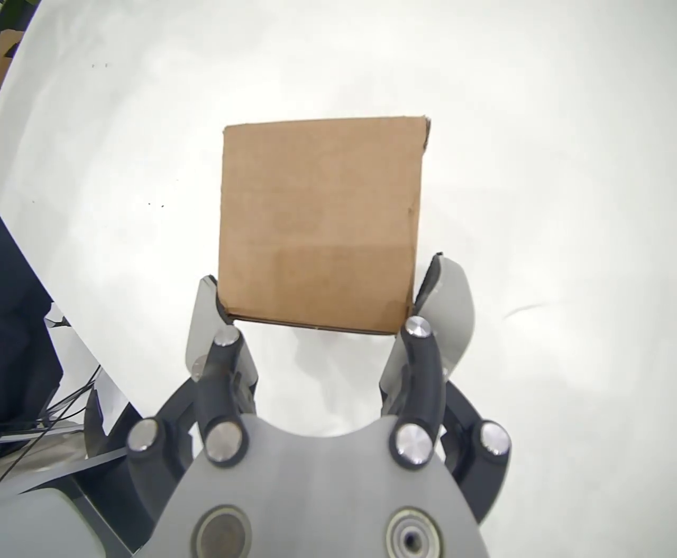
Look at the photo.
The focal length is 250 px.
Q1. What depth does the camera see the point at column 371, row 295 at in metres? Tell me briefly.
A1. Maybe 0.093 m.

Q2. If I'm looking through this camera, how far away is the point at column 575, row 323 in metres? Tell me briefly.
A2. 0.144 m, roughly.

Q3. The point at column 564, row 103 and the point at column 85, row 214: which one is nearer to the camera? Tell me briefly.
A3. The point at column 564, row 103 is in front.

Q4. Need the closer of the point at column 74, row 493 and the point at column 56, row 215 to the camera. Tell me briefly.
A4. Closer: the point at column 56, row 215

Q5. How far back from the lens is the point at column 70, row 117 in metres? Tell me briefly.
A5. Roughly 0.253 m from the viewpoint.

